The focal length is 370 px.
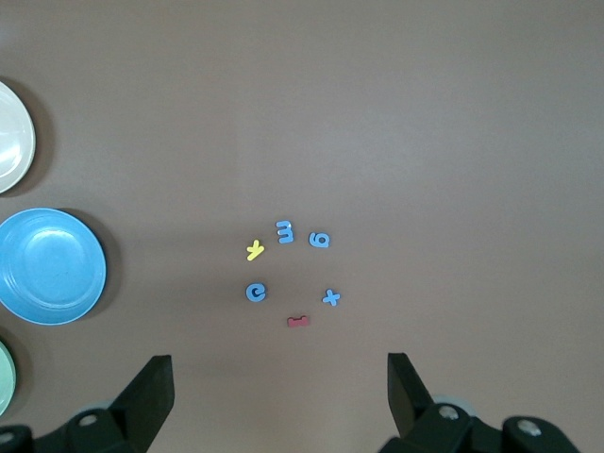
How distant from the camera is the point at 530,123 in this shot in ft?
1.925

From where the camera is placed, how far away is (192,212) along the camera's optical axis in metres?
0.611

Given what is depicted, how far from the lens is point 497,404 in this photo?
64.3 cm

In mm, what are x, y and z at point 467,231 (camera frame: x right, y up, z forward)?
(274, -6, 609)

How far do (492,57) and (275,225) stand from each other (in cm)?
44.0

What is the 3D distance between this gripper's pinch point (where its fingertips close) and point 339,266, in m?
0.461

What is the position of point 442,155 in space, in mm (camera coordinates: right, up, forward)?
(226, 119, 595)

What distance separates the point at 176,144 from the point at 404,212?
392 millimetres

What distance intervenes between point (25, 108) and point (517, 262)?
85.5 cm

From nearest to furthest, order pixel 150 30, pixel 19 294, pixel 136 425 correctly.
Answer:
1. pixel 136 425
2. pixel 150 30
3. pixel 19 294

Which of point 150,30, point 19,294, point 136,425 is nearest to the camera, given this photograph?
point 136,425

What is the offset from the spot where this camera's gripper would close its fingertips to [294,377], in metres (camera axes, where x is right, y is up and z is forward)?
(-0.005, -0.205, 0.479)

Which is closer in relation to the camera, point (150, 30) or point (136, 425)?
point (136, 425)

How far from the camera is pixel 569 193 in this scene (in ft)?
1.966

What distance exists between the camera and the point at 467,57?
576 millimetres

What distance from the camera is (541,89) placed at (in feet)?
1.904

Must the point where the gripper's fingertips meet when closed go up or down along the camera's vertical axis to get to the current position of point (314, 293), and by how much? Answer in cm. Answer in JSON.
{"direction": "down", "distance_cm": 5.3}

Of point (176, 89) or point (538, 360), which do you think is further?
point (538, 360)

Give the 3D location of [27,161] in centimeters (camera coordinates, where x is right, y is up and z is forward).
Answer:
(-44.7, 10.7, 58.5)

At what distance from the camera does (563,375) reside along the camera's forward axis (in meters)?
0.635

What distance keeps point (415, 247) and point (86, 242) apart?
1.819ft

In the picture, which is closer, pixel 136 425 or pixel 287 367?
pixel 136 425

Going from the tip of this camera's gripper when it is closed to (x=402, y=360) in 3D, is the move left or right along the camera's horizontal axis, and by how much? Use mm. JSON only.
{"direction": "right", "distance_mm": 47}

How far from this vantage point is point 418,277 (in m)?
0.620

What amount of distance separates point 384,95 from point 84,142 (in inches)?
19.62

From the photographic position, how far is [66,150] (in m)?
0.601

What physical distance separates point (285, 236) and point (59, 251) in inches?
15.19
